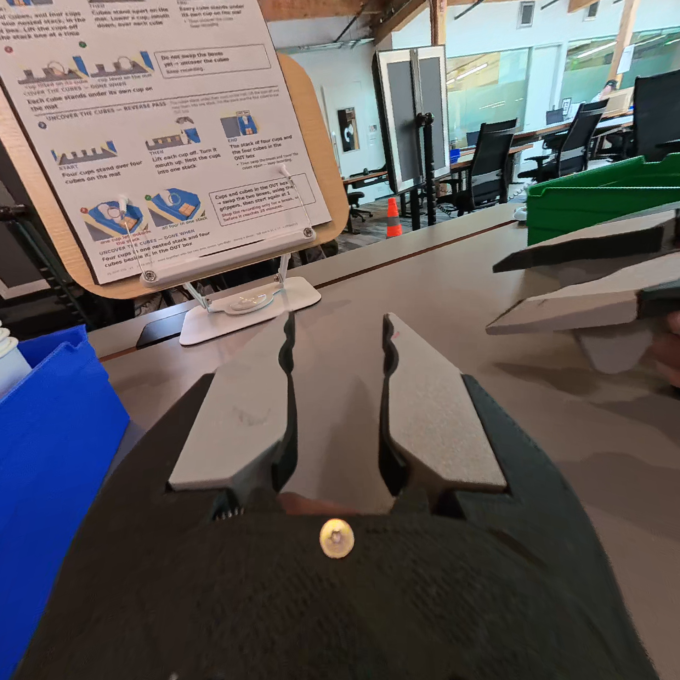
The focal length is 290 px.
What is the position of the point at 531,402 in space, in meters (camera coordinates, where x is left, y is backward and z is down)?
(-0.143, -0.214, 0.047)

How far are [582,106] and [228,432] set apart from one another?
413.9 centimetres

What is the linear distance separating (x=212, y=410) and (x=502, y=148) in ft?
11.266

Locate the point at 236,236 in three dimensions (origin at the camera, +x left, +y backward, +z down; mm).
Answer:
(129, -353, -128)

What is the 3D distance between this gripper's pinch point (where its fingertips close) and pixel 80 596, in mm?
127

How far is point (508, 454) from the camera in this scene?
6.8cm

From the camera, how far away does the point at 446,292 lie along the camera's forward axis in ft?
1.302

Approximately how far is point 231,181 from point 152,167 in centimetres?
8.3

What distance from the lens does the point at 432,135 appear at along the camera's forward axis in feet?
2.571

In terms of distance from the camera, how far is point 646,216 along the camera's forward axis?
7.16 inches

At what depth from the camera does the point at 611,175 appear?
420 millimetres

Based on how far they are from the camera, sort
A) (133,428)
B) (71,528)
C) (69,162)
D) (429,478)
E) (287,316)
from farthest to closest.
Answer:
(69,162) > (133,428) > (71,528) > (287,316) > (429,478)

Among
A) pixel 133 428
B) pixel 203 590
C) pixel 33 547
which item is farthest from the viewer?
pixel 133 428

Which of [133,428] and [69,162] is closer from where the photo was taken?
[133,428]

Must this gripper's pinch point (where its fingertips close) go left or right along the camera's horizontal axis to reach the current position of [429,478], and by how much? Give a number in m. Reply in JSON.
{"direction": "right", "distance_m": 0.020}

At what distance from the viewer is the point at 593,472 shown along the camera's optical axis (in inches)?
6.48

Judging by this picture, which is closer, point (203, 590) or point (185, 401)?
point (203, 590)

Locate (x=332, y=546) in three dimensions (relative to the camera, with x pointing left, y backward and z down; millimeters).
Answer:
(1, -53, 38)

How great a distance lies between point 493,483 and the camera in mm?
62

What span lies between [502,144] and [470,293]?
3056mm

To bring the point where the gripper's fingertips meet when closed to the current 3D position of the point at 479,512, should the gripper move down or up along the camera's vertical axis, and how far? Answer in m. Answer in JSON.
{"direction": "down", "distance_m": 0.049}

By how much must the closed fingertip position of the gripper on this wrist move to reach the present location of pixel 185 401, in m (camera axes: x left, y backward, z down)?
(0.044, 0.071, 0.032)

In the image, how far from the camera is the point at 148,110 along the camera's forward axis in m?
0.319

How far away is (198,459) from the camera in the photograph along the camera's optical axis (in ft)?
0.219

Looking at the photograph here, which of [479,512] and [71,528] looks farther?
[71,528]

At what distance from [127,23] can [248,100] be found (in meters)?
0.135

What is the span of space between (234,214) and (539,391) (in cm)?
37.0
